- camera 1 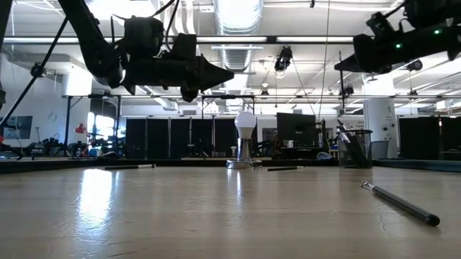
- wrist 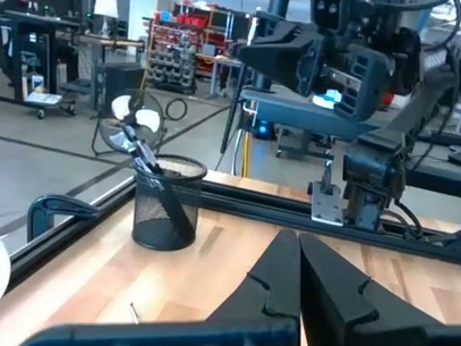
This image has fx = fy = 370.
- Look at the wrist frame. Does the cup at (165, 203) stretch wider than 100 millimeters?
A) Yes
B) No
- B
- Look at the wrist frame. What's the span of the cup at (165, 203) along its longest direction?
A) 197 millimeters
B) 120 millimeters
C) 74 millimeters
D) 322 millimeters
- B
